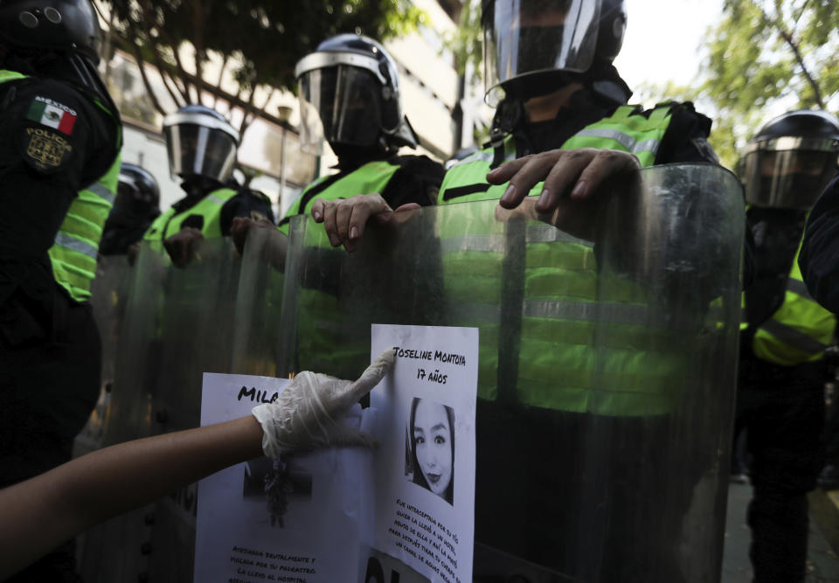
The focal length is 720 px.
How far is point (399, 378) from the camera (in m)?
0.759
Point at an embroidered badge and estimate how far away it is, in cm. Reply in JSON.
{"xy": [52, 114], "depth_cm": 118.9}
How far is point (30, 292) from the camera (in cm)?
116.7
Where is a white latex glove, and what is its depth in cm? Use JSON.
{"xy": [316, 410], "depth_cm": 74.3}
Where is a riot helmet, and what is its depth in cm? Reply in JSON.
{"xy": [350, 96], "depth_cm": 173.9}
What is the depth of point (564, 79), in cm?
115.2
